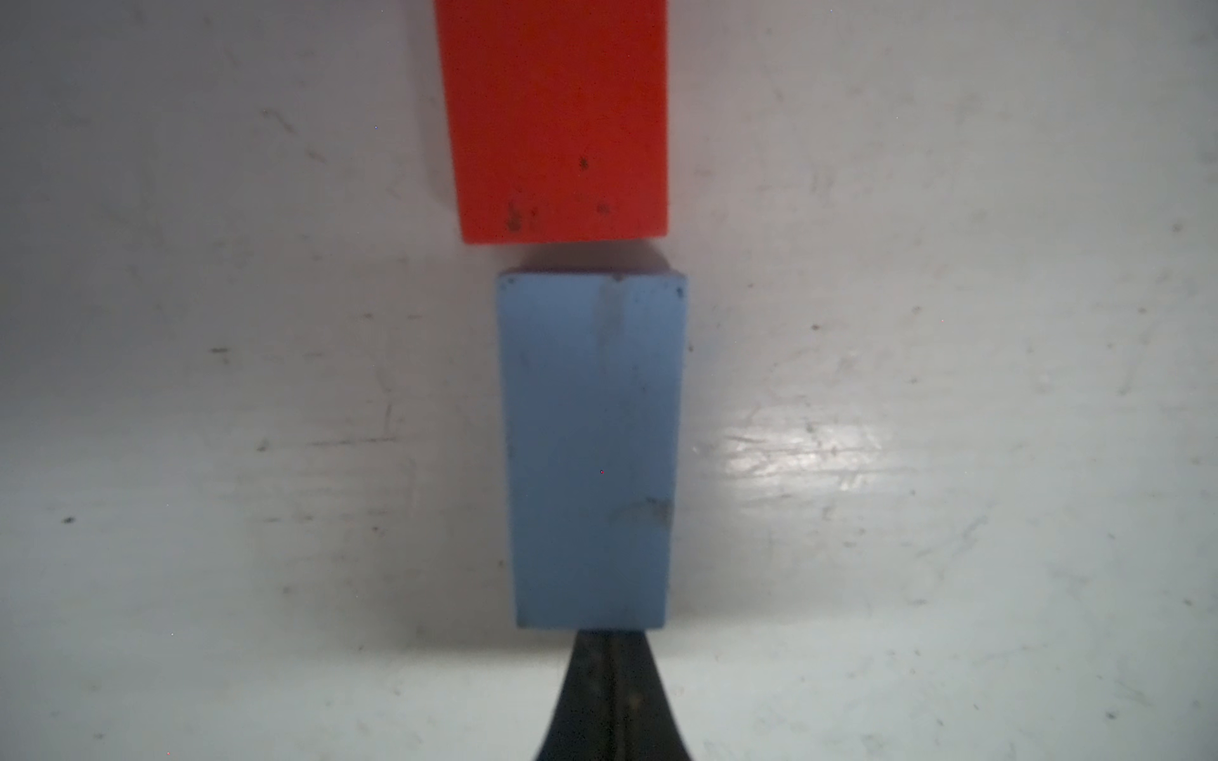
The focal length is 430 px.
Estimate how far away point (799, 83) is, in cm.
6.7
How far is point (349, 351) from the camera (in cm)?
8.0
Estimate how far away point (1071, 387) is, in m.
0.080
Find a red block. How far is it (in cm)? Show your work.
Pixel: (556, 70)
Endpoints: (448, 121), (666, 119)
Apparent size = sqrt((666 - 448)^2 + (121 - 119)^2) = 218 px
Real size: about 3.0 cm
Distance from the camera = focal length * real size / apparent size = 430 * 3.0 / 218 = 5.9 cm
